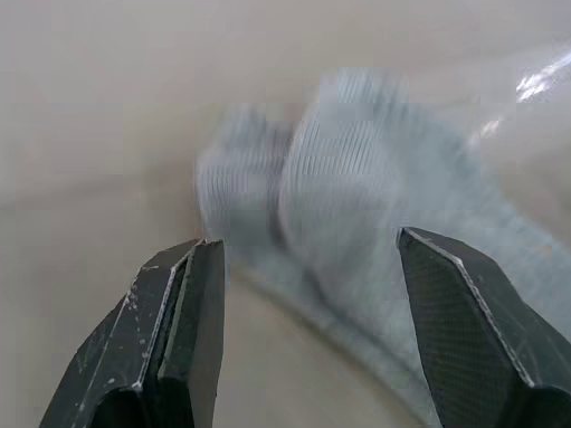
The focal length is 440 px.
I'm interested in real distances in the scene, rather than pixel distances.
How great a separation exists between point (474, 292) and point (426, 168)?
81 millimetres

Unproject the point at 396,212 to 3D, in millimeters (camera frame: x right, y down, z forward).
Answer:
(32, 0, 129)

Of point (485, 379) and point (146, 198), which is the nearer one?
point (485, 379)

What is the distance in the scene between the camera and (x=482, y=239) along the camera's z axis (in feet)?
0.46

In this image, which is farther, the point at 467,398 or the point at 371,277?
the point at 371,277

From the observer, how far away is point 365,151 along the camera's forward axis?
0.13 meters

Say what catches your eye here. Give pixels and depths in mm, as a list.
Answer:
- socks (355, 195): 125 mm

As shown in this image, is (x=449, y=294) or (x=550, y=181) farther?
(x=550, y=181)

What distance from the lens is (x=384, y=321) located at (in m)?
0.12

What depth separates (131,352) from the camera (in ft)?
0.20

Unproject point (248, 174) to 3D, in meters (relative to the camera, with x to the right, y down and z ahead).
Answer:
(-0.010, -0.011, 0.125)

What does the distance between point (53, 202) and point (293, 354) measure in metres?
0.08

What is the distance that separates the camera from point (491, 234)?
0.14 m

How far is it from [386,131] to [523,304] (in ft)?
0.27

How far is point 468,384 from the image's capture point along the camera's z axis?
6.8 centimetres

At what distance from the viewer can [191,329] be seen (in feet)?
0.21

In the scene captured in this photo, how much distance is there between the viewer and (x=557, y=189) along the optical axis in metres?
0.19

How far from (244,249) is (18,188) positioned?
69 mm
